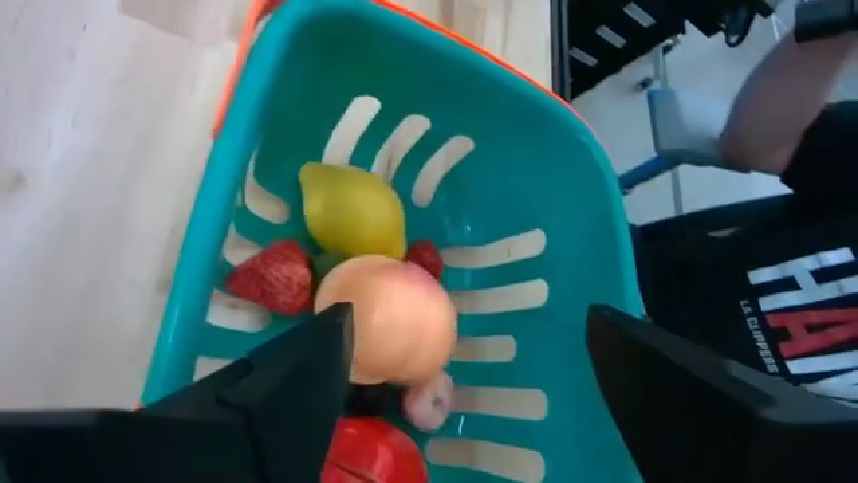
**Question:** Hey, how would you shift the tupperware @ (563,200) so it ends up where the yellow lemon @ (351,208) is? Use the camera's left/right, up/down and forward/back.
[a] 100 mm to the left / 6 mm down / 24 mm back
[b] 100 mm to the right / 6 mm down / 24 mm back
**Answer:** a

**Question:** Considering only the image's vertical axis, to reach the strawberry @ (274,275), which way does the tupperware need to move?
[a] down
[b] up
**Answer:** a

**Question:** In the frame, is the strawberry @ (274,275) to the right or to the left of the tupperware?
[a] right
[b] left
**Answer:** b

